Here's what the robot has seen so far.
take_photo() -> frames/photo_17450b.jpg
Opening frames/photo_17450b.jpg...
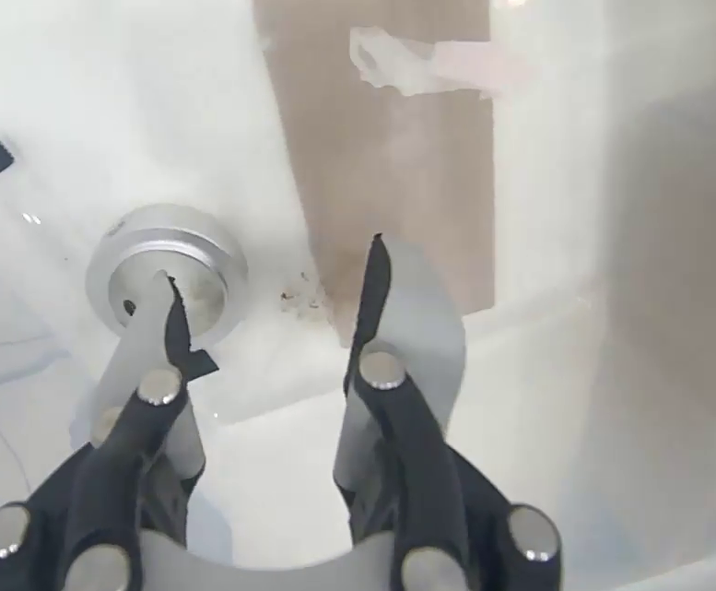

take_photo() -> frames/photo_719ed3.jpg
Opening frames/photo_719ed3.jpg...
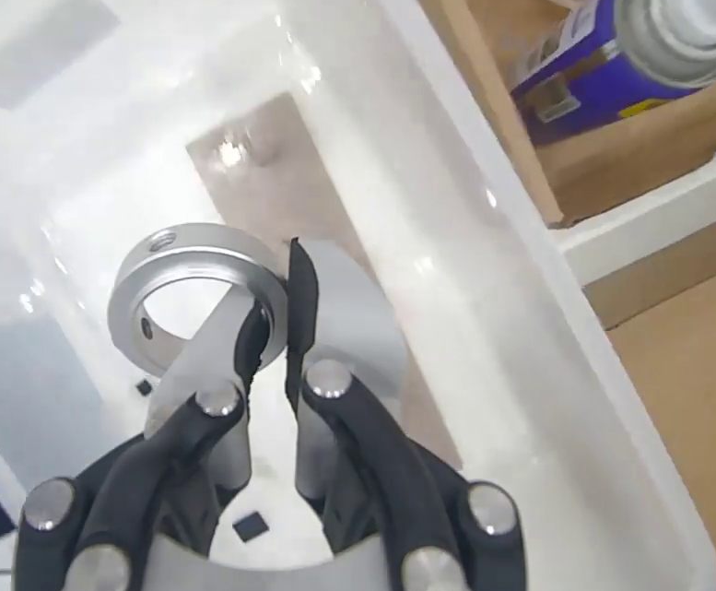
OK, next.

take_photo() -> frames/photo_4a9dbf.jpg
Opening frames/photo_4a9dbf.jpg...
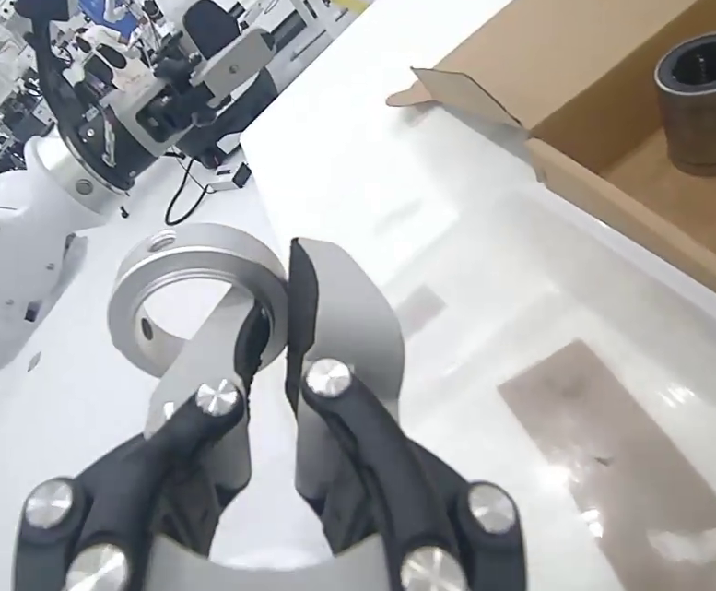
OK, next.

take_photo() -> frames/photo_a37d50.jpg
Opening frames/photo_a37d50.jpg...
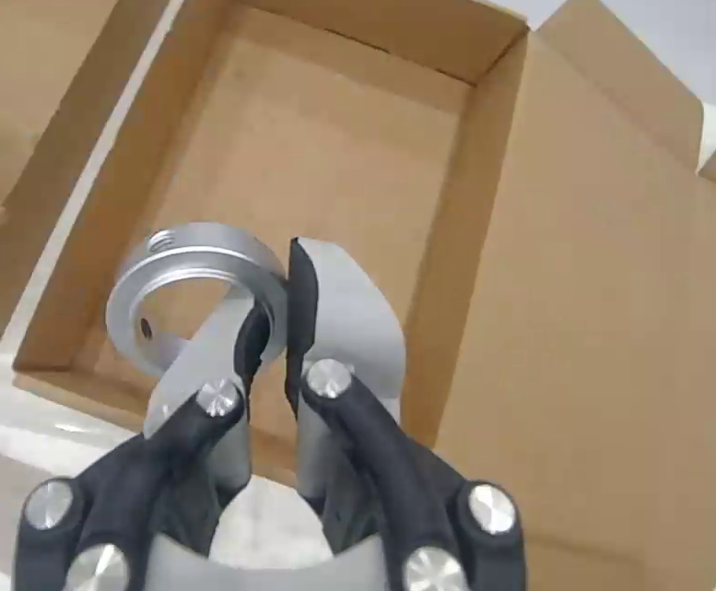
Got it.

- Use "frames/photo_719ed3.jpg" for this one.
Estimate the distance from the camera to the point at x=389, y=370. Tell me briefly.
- Roughly 101 millimetres from the viewpoint.
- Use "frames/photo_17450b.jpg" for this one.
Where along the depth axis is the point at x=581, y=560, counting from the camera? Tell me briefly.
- Close to 397 millimetres.
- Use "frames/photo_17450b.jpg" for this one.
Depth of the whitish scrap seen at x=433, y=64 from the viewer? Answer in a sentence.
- The depth is 120 millimetres.
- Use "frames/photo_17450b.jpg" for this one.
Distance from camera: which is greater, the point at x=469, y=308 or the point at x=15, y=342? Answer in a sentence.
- That's the point at x=469, y=308.
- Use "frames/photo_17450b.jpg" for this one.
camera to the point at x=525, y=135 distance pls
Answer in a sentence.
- Its depth is about 141 millimetres.
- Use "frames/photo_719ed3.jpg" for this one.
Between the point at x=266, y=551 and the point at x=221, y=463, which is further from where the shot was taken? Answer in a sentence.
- That's the point at x=266, y=551.
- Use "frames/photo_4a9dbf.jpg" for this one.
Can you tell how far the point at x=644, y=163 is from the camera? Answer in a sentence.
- It's 337 millimetres away.
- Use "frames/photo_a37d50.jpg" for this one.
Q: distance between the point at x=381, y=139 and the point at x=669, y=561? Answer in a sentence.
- My estimate is 354 millimetres.
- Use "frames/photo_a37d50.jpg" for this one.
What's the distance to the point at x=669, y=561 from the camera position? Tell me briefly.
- Around 328 millimetres.
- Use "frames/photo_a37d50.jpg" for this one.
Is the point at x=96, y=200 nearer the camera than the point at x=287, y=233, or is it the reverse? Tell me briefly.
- The point at x=96, y=200, by the look of it.
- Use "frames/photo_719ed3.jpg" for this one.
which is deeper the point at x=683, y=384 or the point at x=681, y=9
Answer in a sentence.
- My answer is the point at x=683, y=384.
